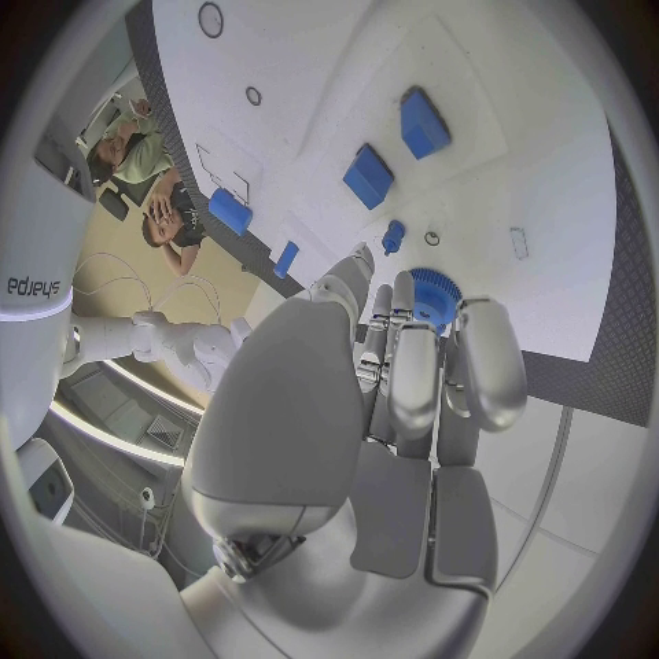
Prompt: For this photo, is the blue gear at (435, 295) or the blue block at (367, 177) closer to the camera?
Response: blue block

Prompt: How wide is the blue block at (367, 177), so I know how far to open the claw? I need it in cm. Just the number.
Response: 2.1

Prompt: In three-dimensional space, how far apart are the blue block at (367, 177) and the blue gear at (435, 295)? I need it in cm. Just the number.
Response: 10.0

